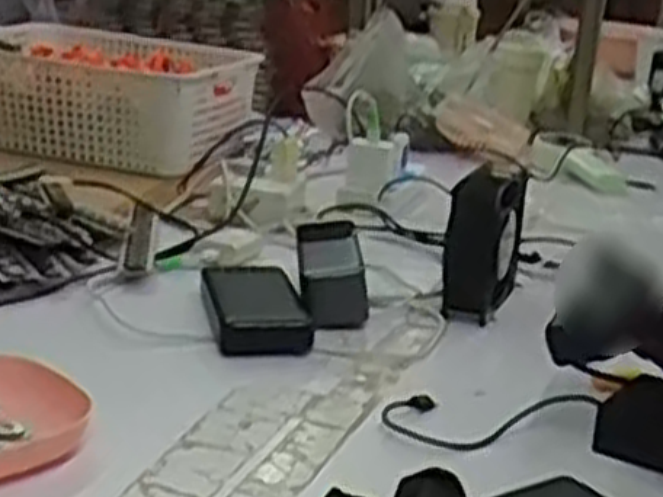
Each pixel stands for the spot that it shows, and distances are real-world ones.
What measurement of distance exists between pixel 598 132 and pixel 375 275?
4.075 ft

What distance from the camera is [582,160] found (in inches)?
68.72

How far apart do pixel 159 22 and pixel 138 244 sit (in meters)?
1.01

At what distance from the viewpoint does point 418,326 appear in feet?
3.30

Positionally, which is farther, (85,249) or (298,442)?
(85,249)

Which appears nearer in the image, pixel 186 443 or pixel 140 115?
pixel 186 443

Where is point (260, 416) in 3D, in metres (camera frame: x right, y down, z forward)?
(-0.048, 0.116, 0.776)

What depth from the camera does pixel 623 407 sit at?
75.1 centimetres

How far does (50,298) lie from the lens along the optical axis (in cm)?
95.1

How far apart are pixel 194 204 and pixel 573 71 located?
1.17m

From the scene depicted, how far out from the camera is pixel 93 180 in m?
1.28

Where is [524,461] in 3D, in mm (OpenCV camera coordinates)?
(129, 143, 753)

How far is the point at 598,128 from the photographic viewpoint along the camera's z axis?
2.23 metres

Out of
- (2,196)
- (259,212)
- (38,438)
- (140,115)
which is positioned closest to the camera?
(38,438)

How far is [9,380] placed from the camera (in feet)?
2.49

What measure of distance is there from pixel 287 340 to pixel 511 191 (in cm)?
27.0

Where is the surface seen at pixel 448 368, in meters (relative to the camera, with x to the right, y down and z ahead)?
(0.094, 0.096, 0.902)

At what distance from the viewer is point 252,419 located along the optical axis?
0.77m

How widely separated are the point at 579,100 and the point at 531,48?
14.4 cm

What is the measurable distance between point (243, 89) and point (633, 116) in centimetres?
104.2

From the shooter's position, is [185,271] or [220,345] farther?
[185,271]

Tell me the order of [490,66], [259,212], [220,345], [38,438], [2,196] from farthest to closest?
[490,66]
[259,212]
[2,196]
[220,345]
[38,438]

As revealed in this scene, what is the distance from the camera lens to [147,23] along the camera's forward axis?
2.03 m
